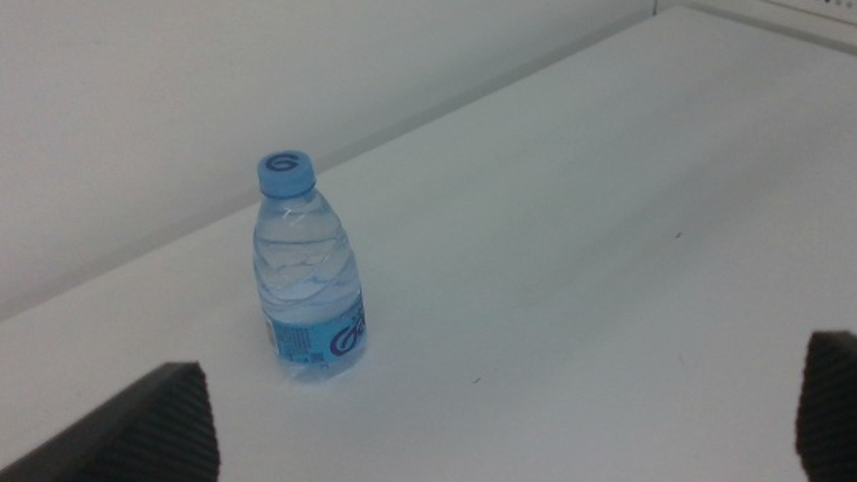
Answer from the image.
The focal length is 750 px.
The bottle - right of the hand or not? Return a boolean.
false
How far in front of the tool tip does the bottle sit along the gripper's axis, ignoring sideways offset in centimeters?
approximately 32.0 centimetres
